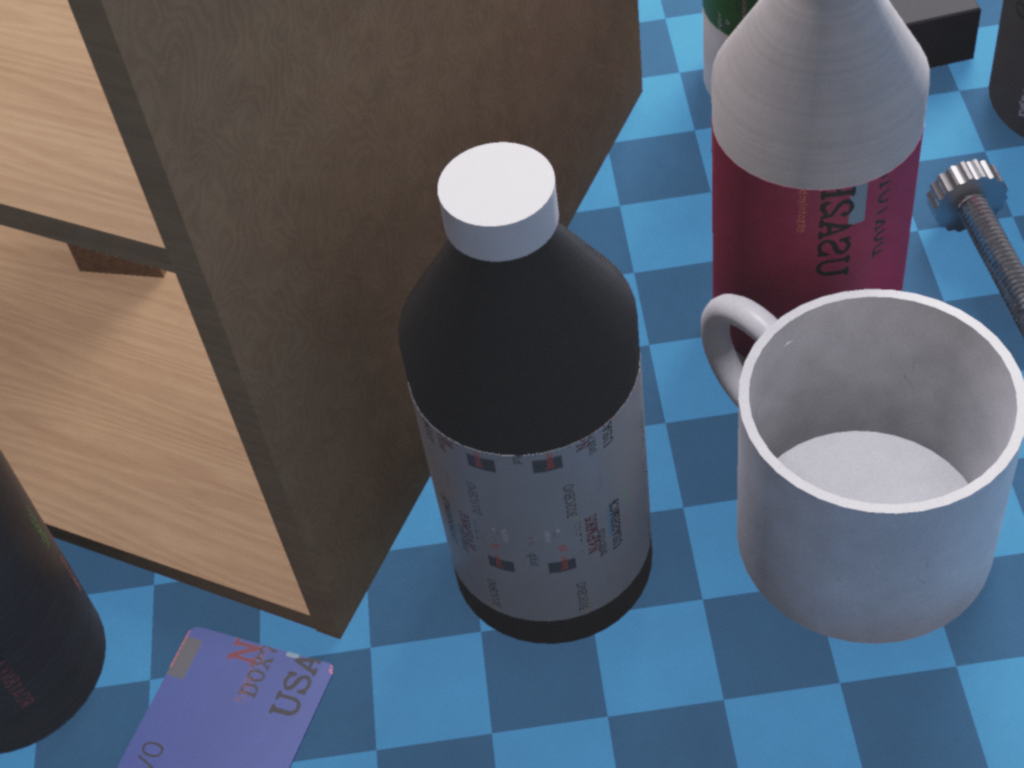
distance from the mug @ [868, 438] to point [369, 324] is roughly 185 millimetres
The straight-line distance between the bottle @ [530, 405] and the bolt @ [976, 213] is 250 millimetres.
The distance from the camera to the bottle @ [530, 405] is 429 millimetres.
